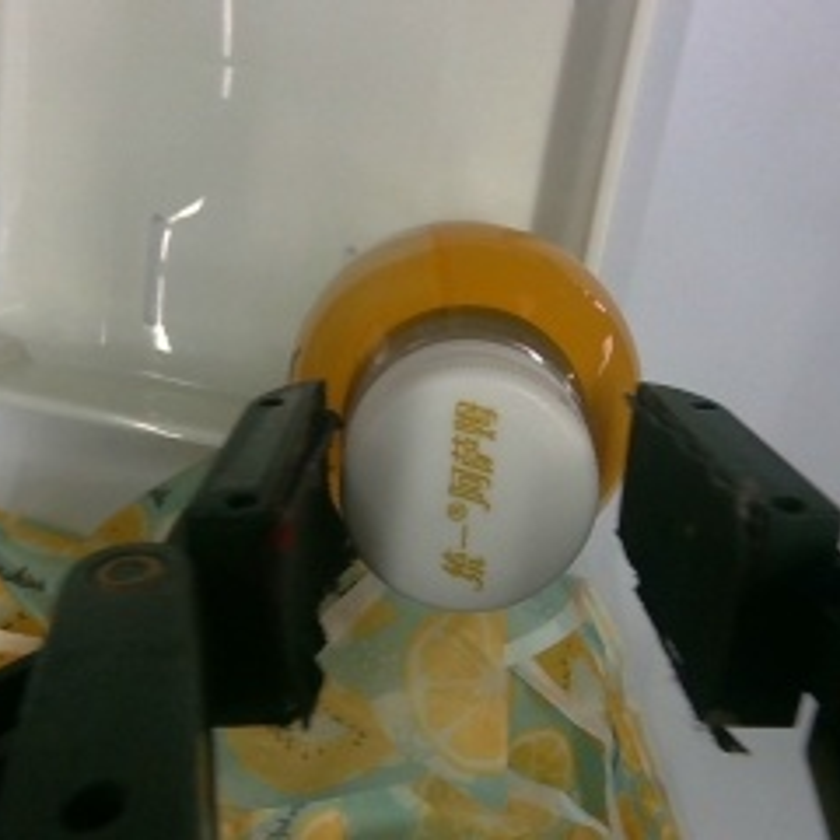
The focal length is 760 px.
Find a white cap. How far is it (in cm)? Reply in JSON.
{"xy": [467, 449], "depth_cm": 9.5}
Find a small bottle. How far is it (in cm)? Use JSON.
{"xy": [463, 341], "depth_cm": 9.8}
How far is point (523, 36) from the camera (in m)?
0.223
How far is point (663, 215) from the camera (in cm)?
23.5
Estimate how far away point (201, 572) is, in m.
0.077
